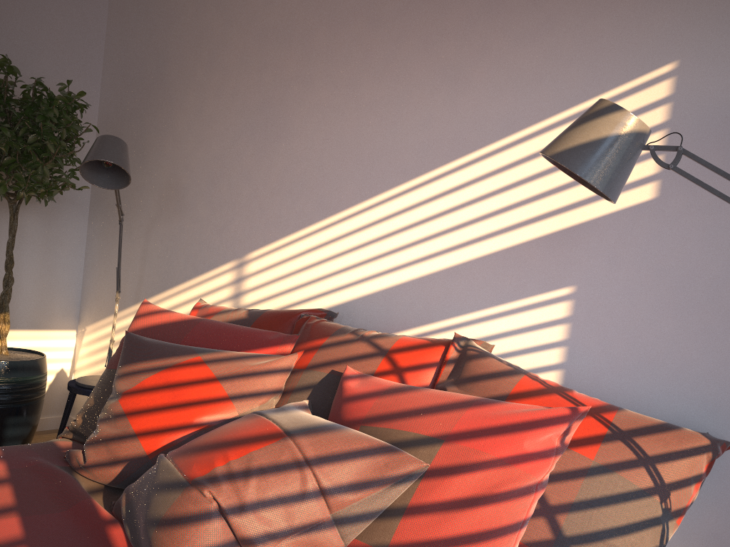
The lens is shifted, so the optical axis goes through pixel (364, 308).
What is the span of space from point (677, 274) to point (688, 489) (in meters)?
0.57

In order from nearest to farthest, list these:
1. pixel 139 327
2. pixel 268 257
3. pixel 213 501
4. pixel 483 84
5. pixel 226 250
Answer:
pixel 213 501, pixel 483 84, pixel 139 327, pixel 268 257, pixel 226 250

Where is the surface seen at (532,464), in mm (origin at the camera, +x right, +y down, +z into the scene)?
(361, 337, 1358)

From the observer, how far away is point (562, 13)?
76.6 inches

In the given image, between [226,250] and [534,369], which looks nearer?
[534,369]

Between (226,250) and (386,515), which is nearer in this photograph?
(386,515)

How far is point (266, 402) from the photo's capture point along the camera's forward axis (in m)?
1.93

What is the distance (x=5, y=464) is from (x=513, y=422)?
1.37m

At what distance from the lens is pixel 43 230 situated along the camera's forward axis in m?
3.67

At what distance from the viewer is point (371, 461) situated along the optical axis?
1.37 metres

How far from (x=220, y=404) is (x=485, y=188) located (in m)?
1.10

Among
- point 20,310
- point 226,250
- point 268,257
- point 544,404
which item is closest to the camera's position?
point 544,404

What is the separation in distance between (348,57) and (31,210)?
7.17 ft

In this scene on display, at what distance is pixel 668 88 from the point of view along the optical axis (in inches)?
68.6

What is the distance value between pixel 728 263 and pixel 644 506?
0.67 m

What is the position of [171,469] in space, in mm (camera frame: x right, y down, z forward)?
(-435, 361, 1417)

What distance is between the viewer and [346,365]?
78.0 inches

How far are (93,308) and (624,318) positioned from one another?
3096 millimetres

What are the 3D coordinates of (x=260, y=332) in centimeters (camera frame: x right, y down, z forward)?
(-36, 9, 220)

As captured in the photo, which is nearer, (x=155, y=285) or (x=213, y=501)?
(x=213, y=501)

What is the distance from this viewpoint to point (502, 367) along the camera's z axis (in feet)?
5.82

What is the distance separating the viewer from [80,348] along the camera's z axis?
3.87 m

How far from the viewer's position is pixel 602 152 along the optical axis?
49.6 inches
